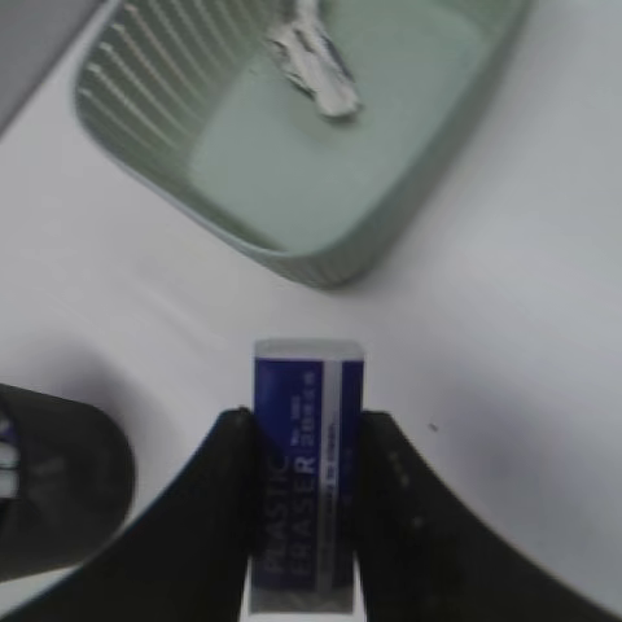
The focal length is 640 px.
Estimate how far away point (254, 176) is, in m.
0.346
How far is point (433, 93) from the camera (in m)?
0.341
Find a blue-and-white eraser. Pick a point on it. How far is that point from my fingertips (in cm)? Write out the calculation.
Where the fingertips would meet: pixel (304, 475), depth ≈ 12.0 cm
Blue-and-white eraser: pixel (309, 381), depth ≈ 10.6 cm
Ahead = object depth - fingertip depth = 10.6 - 12.0 = -1.4 cm
Right of the fingertips ≈ 0.0 cm
Down from the fingertips ≈ -2.0 cm
Straight-line distance = sqrt(ahead^2 + right^2 + down^2) = sqrt((-1.4)^2 + 0.0^2 + (-2.0)^2) = 2.4 cm
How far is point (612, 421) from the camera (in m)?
0.287
